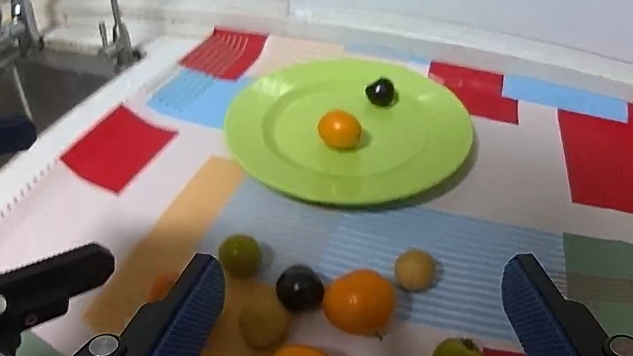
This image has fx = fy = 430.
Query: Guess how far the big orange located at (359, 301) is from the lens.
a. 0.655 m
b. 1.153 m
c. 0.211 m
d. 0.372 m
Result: c.
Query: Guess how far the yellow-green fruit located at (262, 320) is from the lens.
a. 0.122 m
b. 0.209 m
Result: b.
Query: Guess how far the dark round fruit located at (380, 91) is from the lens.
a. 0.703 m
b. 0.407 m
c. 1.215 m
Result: b.
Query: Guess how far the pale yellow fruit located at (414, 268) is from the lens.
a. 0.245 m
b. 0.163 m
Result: a.
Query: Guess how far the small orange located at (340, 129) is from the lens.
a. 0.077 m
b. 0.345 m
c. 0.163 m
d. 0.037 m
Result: b.
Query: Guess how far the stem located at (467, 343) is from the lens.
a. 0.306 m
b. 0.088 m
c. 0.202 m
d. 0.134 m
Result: c.
